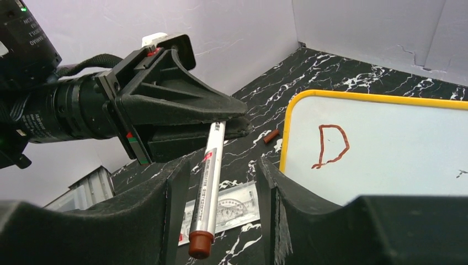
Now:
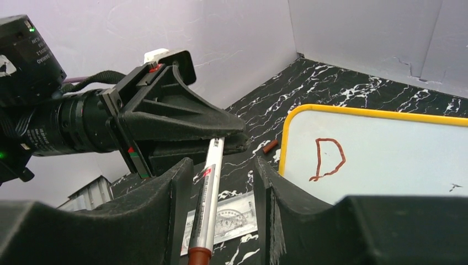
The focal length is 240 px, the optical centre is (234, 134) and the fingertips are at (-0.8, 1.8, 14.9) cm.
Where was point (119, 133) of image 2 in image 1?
[117, 117]
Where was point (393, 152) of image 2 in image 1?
[399, 138]
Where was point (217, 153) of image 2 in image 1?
[219, 137]
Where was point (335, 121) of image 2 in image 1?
[339, 107]
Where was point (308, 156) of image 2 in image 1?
[311, 143]
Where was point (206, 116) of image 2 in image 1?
[207, 99]
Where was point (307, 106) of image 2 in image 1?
[310, 91]
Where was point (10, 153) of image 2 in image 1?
[5, 140]
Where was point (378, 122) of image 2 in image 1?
[383, 107]
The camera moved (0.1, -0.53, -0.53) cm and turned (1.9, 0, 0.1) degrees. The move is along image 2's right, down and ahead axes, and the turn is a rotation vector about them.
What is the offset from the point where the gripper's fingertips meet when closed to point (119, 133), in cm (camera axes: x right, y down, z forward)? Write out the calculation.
In image 1: (117, 117)
Lens distortion: small
Corrected for the turn = (117, 117) rotated by (-1.9, 0, -0.1) degrees = (117, 125)
Shift in y = 125 - 133 = -8 px, too small to triangulate
Estimated depth: about 17.4 cm
Right of the camera = (x - centre x) * depth / focal length = (119 - 234) * 17.4 / 240 = -8.3 cm
Down from the camera = (y - centre y) * depth / focal length = (133 - 134) * 17.4 / 240 = -0.1 cm
Offset = (right, down, depth) - fingertips = (-8.3, -0.1, 17.4) - (-0.8, 1.8, 14.9) = (-7.5, -1.9, 2.5) cm
Would closing now pinch that exact spot? no
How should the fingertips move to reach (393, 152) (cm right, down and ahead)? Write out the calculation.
In image 1: (399, 138)
Lens distortion: small
Corrected for the turn = (399, 138) rotated by (-1.9, 0, -0.1) degrees = (399, 146)
Shift in x = 399 - 393 = 6 px, too small to triangulate
Estimated depth: about 19.0 cm
Right of the camera: about 12.8 cm
Down from the camera: about 1.4 cm
Offset = (right, down, depth) - fingertips = (12.8, 1.4, 19.0) - (-0.8, 1.8, 14.9) = (13.6, -0.4, 4.1) cm
Would closing now pinch that exact spot? no
